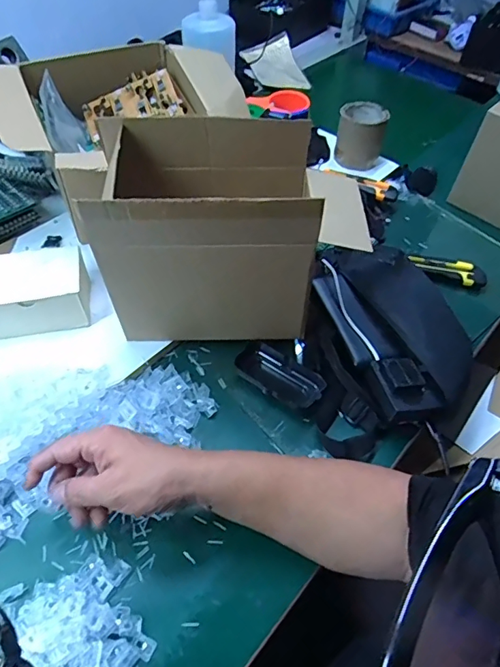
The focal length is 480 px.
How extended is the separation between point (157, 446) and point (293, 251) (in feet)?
0.743

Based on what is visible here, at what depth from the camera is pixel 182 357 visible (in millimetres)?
606

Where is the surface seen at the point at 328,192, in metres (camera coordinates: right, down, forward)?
(0.083, -0.148, 0.501)

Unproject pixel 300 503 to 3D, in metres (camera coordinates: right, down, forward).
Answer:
(0.045, 0.151, 0.424)

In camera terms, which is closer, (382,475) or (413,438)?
(382,475)

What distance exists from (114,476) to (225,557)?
5.89 inches

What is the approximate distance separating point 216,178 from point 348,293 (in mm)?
233

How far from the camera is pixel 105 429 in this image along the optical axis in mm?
418

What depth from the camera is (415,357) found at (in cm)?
56.3

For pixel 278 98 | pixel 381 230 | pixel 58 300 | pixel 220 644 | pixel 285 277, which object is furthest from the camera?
pixel 278 98

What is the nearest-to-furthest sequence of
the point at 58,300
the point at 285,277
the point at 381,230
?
the point at 285,277 < the point at 58,300 < the point at 381,230

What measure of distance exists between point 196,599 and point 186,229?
0.344 m

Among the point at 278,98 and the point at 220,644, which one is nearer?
the point at 220,644

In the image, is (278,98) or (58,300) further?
(278,98)

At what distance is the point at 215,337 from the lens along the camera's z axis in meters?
0.592

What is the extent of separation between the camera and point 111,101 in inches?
27.12

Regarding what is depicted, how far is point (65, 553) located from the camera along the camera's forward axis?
46.0 cm

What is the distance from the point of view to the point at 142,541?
0.471 metres

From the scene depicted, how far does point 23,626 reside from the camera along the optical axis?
0.401 metres

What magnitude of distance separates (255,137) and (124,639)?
19.66 inches

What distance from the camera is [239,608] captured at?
435mm

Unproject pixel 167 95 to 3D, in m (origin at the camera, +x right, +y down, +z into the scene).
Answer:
(-0.115, -0.333, 0.668)

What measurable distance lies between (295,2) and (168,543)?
4.817 ft
